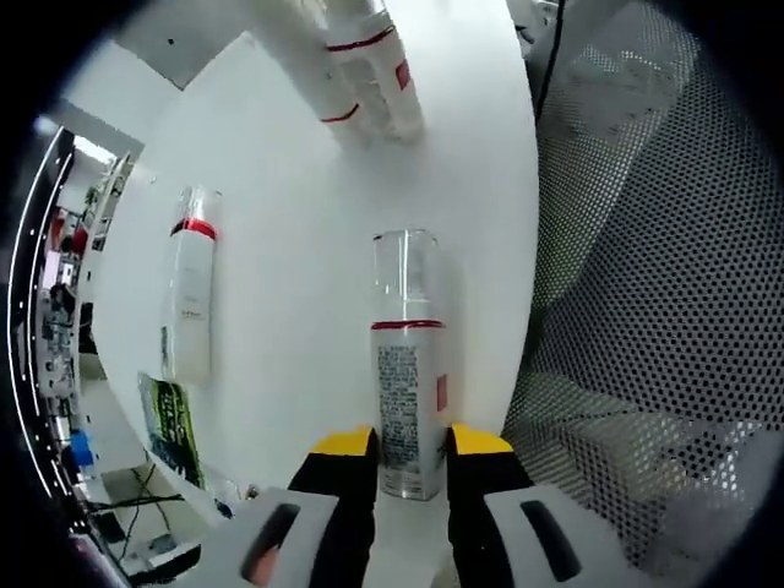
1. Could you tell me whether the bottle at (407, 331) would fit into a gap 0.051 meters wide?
yep
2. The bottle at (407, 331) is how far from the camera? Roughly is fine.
~0.10 meters
